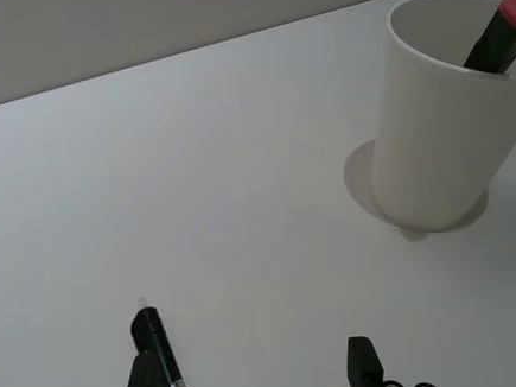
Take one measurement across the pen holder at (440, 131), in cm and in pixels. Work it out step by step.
Real size ≈ 8.0 cm
Edges: (386, 54), (514, 146)
Size in pixels = √((514 − 386)² + (146 − 54)²) = 158 px
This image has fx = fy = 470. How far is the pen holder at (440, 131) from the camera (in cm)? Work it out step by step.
Distance = focal length × real size / size in pixels = 470 × 8.0 / 158 = 23.8 cm
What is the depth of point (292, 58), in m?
0.421
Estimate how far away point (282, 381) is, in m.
0.218
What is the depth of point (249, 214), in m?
0.292
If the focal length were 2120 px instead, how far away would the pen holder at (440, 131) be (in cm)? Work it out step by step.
Distance = focal length × real size / size in pixels = 2120 × 8.0 / 158 = 107.3 cm
